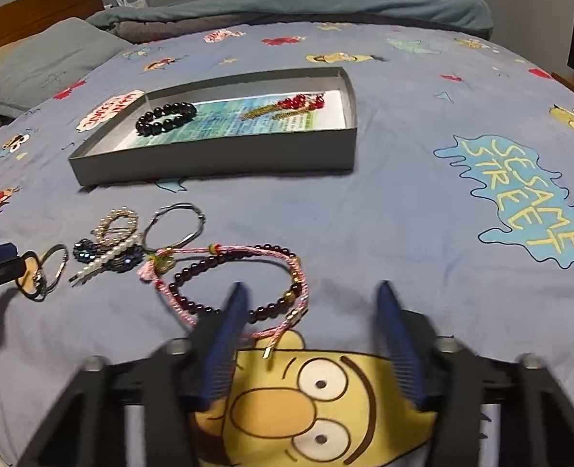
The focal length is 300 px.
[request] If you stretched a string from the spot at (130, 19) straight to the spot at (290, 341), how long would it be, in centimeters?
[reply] 151.7 cm
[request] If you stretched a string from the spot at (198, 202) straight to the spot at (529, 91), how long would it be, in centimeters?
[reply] 58.1 cm
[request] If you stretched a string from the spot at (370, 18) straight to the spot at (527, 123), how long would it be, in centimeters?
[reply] 90.5 cm
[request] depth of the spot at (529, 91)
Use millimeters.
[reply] 362 mm
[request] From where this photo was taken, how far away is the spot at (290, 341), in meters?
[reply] 0.137 m
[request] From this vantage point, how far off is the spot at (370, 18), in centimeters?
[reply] 87.2 cm
